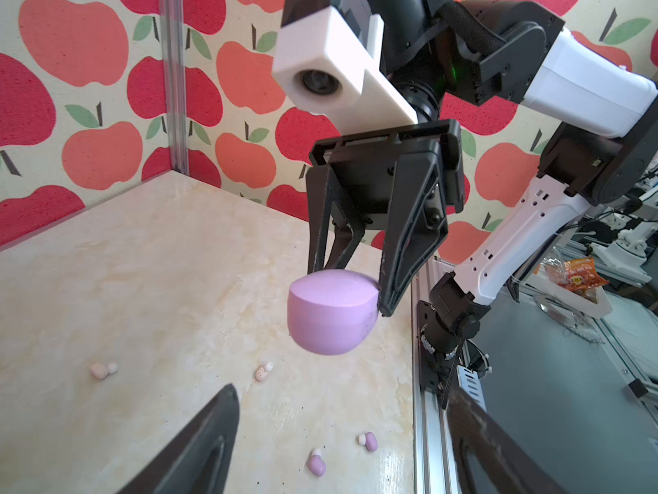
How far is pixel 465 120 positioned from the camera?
0.614 m

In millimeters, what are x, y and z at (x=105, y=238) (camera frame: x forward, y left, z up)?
(547, 424, 16)

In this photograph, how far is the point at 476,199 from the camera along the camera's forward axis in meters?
0.693

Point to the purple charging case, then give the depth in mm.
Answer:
(330, 312), 116 mm

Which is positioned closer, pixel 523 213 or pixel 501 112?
pixel 523 213

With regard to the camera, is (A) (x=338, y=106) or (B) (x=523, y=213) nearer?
(A) (x=338, y=106)

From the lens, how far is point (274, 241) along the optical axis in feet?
2.189

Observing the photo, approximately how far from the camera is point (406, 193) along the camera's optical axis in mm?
142

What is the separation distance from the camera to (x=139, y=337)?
42.0cm

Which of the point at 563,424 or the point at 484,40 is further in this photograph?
the point at 563,424

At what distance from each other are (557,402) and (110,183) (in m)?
1.047

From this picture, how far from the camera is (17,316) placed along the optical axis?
404 mm

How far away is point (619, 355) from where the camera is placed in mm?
666

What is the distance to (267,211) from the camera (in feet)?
2.490

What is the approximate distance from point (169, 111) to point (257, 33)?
31.3 centimetres

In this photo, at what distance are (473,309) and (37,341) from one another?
61.8cm

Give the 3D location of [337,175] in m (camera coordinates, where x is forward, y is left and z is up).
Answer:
(0.178, -0.006, 0.043)

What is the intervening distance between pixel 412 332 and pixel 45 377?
0.552 meters
